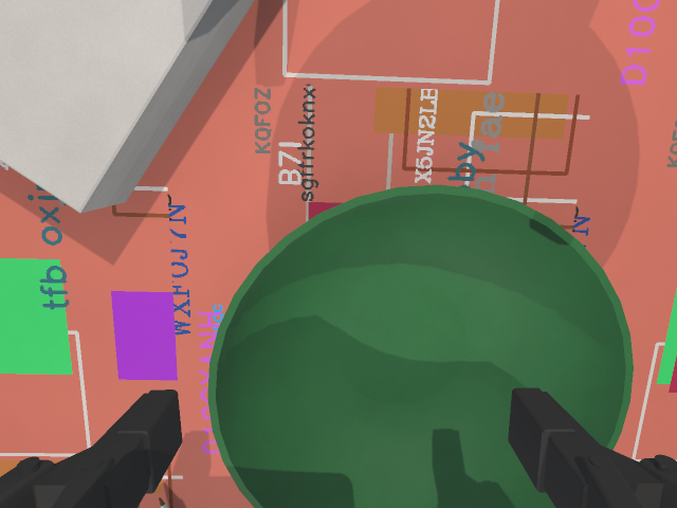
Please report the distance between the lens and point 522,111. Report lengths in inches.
About 7.9 in.
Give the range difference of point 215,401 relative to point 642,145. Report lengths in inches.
About -1.4 in.
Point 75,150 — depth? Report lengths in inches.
About 6.3 in.
